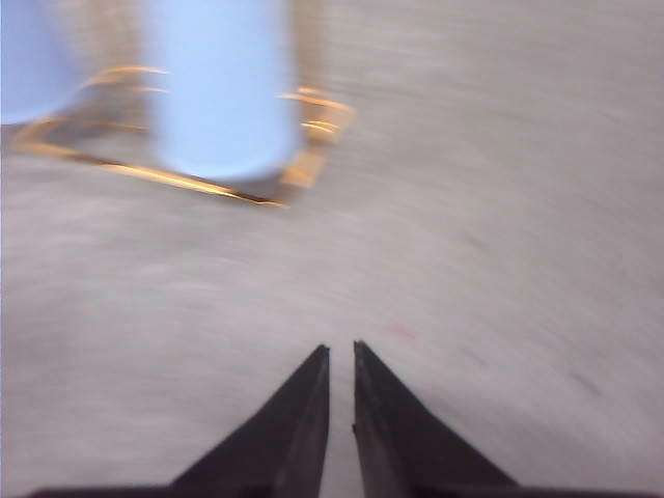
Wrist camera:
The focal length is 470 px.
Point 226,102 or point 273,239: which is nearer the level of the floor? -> Point 273,239.
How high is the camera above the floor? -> 21.3 cm.
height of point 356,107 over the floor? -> 0.0 cm.
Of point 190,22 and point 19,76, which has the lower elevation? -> Point 19,76.
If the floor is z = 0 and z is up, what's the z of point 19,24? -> 9.5 cm.
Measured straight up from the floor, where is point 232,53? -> 10.3 cm.
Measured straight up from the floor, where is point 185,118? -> 7.5 cm.
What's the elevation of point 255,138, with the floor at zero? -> 5.7 cm.
